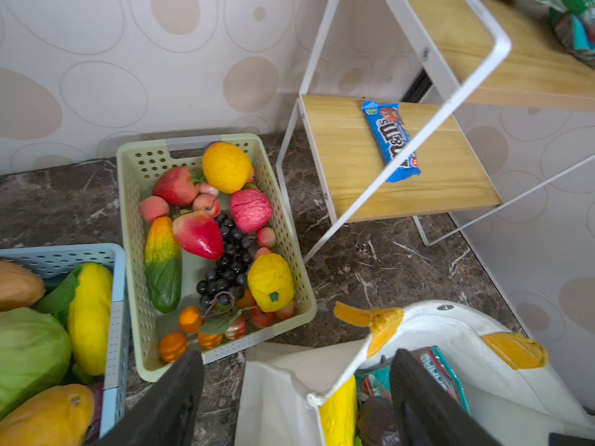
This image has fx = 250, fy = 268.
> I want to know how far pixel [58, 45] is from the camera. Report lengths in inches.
11.7 inches
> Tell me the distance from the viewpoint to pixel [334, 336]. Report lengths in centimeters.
40.0 centimeters
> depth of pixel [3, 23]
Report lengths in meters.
0.263 meters
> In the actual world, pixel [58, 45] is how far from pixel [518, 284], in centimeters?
88.0 centimeters
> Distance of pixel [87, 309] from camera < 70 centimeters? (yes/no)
yes
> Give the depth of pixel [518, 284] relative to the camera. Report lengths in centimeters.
55.4 centimeters
